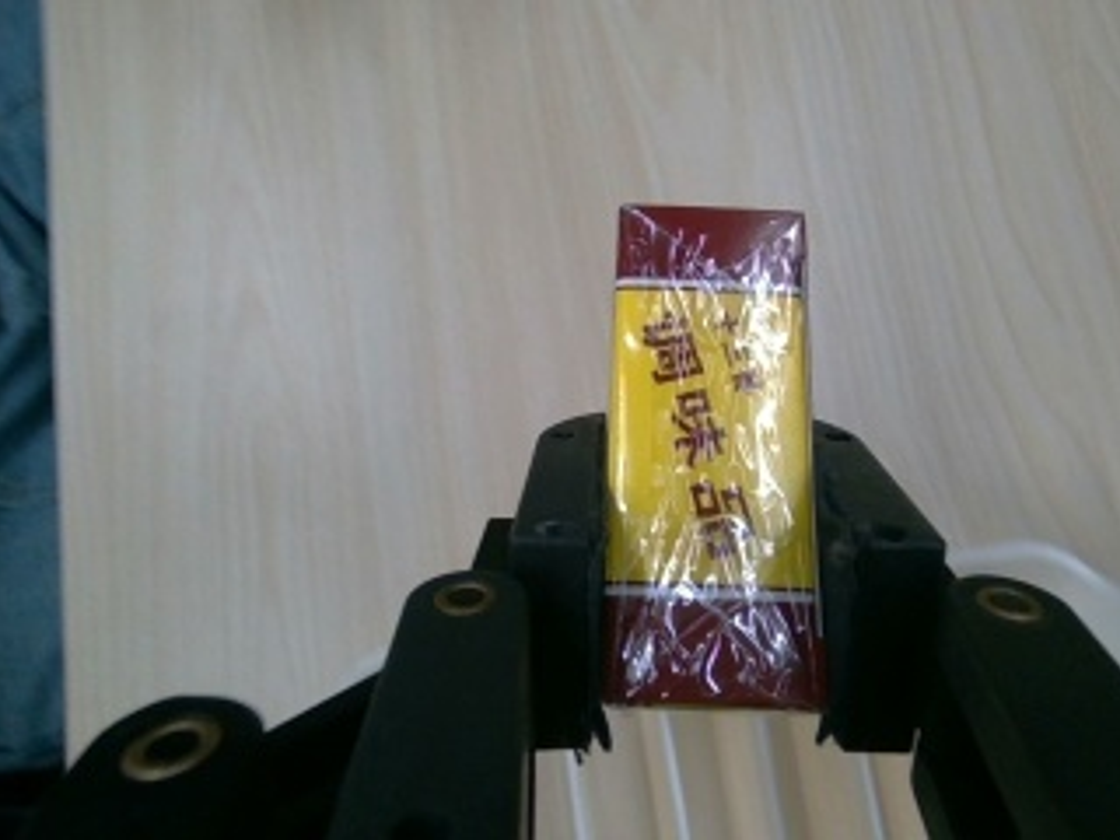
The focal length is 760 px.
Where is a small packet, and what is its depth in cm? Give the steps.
Pixel: (712, 551)
Edge pixels: (715, 208), (715, 705)
Size in the image = 705 − 208 = 497 px
Real size ≈ 5.9 cm
Depth = focal length × real size ÷ size in the image = 760 × 5.9 ÷ 497 = 9.0 cm
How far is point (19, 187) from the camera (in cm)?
39.2
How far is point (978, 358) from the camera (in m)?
0.29
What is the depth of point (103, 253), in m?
0.28
